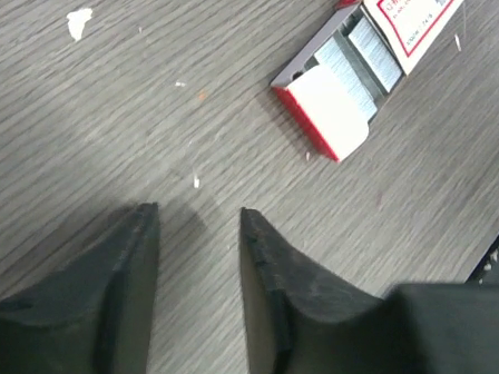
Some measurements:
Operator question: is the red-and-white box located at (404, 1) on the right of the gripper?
yes
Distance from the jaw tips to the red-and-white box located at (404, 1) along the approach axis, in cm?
Roughly 8.9 cm.
